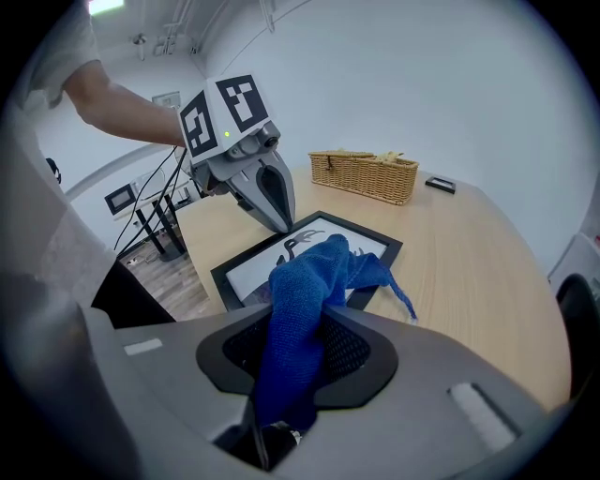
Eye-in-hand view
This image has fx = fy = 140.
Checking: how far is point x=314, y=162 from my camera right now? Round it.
Its depth is about 0.43 meters.
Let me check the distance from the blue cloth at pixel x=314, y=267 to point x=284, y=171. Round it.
I'd say 0.15 meters.
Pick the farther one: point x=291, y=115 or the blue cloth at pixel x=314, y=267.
Point x=291, y=115, by depth.
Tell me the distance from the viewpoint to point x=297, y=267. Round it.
0.11 meters, roughly.
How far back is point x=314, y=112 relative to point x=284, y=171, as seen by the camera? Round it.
About 0.66 meters further away.
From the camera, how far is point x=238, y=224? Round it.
Around 0.28 meters.
